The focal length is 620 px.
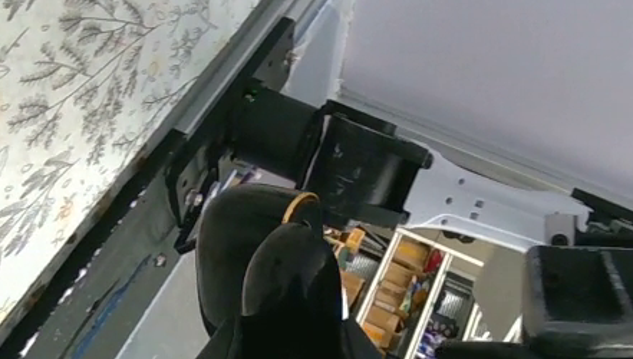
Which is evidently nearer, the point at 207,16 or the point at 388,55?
the point at 207,16

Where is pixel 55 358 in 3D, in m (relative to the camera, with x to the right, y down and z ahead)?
(-0.163, 0.111, 0.371)

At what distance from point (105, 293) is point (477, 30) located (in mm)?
526

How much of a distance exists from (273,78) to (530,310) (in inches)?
16.73

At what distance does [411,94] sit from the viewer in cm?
83.9

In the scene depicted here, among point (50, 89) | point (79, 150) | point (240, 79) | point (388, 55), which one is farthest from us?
point (388, 55)

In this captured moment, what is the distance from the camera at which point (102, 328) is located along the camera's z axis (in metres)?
0.417

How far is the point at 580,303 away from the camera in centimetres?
18.3

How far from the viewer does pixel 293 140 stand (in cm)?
47.8

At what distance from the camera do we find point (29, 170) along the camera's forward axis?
287 millimetres

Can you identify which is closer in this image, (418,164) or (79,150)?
(79,150)

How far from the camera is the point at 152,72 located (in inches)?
14.48

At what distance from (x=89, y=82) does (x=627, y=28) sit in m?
0.571

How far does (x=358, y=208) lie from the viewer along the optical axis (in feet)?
1.493

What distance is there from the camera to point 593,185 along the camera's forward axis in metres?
0.820

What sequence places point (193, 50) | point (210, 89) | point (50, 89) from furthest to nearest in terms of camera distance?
point (210, 89), point (193, 50), point (50, 89)

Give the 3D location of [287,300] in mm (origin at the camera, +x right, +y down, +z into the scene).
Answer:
(-6, 26, 129)

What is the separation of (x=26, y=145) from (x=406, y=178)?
0.887 ft

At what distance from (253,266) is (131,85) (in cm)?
24.4

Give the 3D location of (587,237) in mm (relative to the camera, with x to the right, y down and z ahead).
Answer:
(94, 20, 214)

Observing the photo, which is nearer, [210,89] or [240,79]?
[210,89]

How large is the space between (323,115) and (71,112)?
0.726ft

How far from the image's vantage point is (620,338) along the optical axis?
0.134 meters
